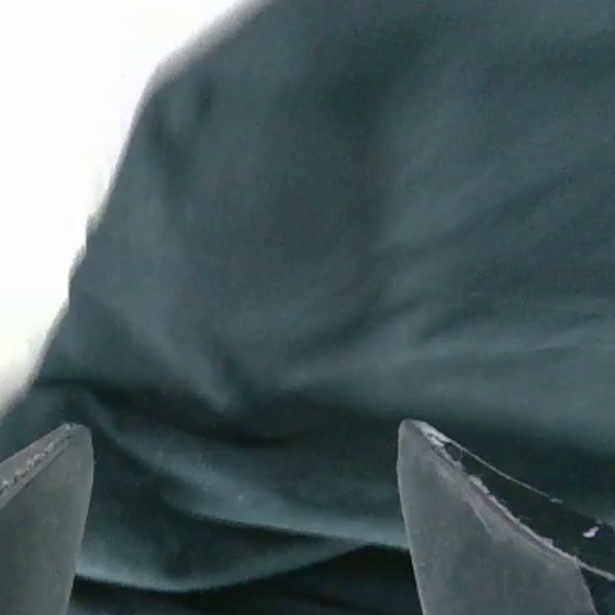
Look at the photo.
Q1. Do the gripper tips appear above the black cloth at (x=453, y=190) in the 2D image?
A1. No.

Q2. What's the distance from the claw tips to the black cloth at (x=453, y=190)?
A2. 0.075 m.

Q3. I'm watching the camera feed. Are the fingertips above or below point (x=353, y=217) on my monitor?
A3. Below.

